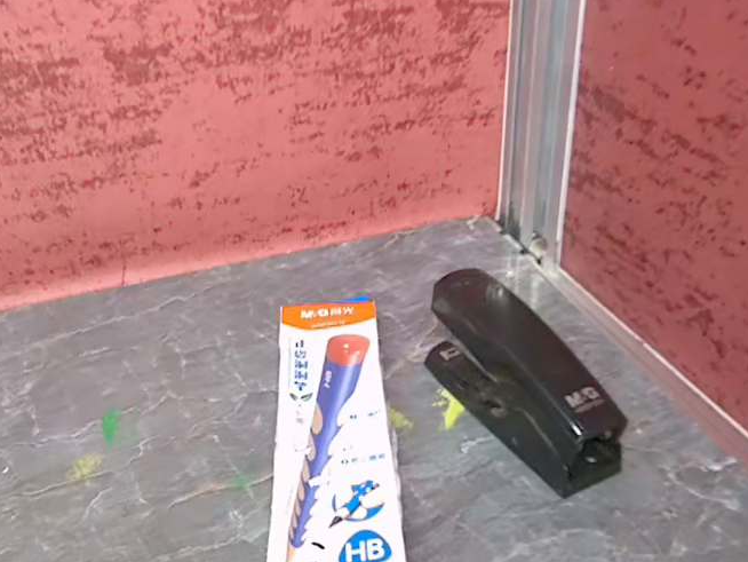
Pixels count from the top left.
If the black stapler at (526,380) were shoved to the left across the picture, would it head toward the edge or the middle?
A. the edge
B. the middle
B
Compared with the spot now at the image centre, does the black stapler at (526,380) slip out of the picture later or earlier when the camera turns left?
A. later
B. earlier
B
